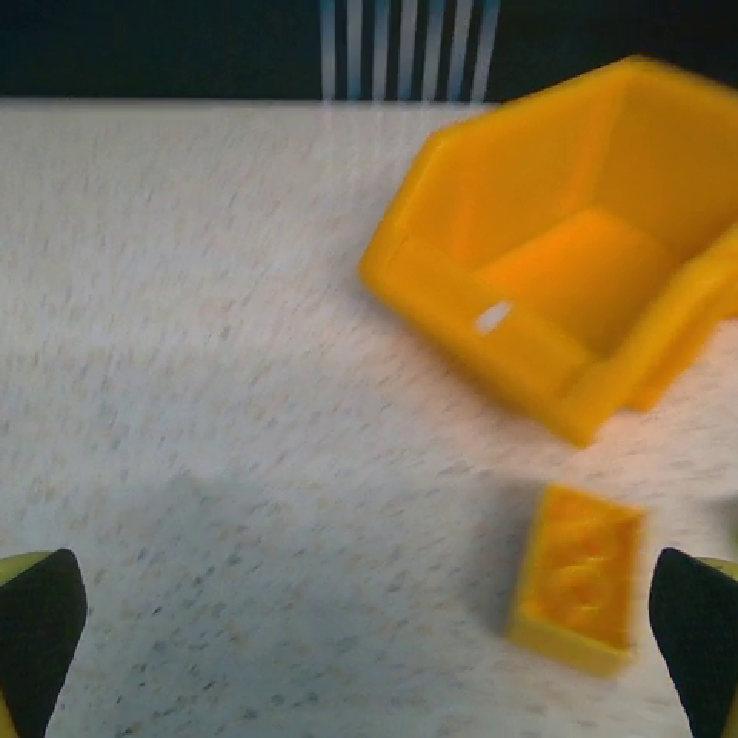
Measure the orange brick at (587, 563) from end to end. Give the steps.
Physical size ≈ 5.0 cm
Endpoints: (562, 661), (604, 499)
Apparent size = √((604 - 562)² + (661 - 499)²) = 167 px
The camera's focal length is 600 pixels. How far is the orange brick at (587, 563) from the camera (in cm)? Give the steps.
Distance = focal length × physical size / apparent size = 600 × 5.0 / 167 = 18.0 cm
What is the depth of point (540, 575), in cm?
17.4
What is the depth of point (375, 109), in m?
0.436
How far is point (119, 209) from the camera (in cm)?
34.0
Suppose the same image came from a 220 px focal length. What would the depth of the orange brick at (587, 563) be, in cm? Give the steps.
Distance = focal length × physical size / apparent size = 220 × 5.0 / 167 = 6.6 cm
